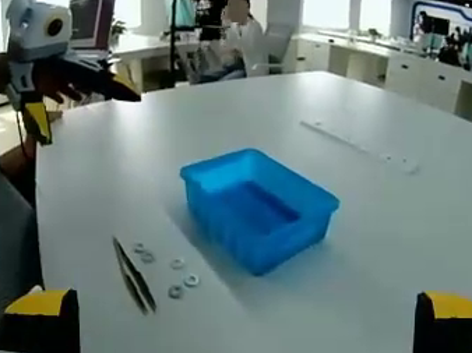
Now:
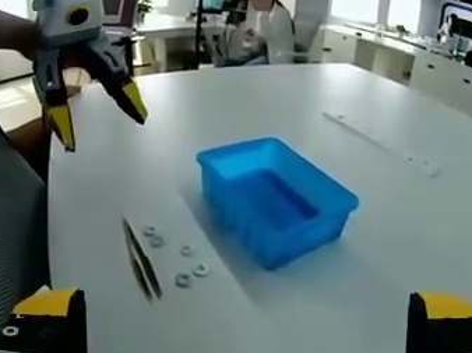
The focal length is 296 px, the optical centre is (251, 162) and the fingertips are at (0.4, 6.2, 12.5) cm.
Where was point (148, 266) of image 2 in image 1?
[141, 281]
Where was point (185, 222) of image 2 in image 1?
[172, 236]
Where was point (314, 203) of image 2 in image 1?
[297, 208]
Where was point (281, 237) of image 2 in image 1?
[266, 243]
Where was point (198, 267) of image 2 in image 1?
[190, 278]
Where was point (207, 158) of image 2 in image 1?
[190, 172]
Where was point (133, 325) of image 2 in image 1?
[128, 338]
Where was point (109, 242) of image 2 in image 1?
[101, 259]
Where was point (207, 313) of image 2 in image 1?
[199, 322]
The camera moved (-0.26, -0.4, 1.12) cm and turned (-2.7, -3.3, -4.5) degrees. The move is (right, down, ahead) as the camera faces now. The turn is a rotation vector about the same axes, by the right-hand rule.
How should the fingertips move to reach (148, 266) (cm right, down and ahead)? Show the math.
In image 1: (141, 281)
Lens distortion: too large to triangulate
Depth: about 26.7 cm
Right of the camera: about -10.1 cm
Down from the camera: about 10.3 cm
Offset = (right, down, depth) - fingertips = (-10.1, 10.3, 26.7) - (0.4, 6.2, 12.5) = (-10.5, 4.1, 14.2) cm
Between the fingers? no
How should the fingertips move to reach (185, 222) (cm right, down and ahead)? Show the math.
In image 1: (172, 236)
Lens distortion: small
With the camera's turn undone = (172, 236) rotated by (2.7, 3.3, 4.5) degrees = (186, 215)
Shift in y = 215 - 222 = -7 px, too small to triangulate
Depth: about 32.8 cm
Right of the camera: about -7.6 cm
Down from the camera: about 6.9 cm
Offset = (right, down, depth) - fingertips = (-7.6, 6.9, 32.8) - (0.4, 6.2, 12.5) = (-8.0, 0.7, 20.3) cm
Between the fingers? no
